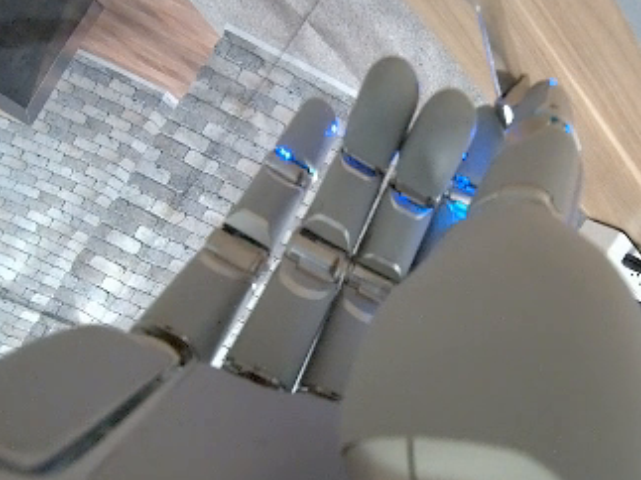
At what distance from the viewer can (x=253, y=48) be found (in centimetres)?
49.7

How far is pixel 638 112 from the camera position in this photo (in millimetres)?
334

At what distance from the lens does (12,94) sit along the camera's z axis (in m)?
0.459

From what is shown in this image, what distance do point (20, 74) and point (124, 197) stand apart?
122 millimetres

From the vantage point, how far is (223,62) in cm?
49.5

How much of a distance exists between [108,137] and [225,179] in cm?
11.2

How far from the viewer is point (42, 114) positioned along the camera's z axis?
0.469 metres

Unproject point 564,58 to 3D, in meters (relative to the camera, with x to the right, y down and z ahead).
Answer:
(0.207, -0.141, 0.354)

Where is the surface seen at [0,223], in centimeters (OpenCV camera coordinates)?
(-30.0, -1.1, 49.6)

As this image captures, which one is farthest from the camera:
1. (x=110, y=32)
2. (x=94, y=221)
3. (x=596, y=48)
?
(x=94, y=221)

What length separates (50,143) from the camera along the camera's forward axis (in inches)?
18.92

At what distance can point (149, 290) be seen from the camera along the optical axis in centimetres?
55.3

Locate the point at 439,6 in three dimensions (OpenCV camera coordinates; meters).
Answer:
(0.120, -0.209, 0.438)

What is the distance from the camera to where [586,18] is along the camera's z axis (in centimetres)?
29.7

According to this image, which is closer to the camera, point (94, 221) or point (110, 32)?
point (110, 32)

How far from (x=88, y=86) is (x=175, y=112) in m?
0.073

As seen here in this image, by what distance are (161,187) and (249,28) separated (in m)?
0.179

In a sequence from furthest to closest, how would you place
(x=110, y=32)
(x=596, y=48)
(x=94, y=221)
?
(x=94, y=221) > (x=110, y=32) > (x=596, y=48)

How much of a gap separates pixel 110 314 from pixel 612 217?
0.645 meters

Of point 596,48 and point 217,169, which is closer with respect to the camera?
point 596,48

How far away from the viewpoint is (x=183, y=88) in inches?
19.40

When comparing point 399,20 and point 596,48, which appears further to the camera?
point 399,20

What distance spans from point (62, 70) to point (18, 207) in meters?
0.131
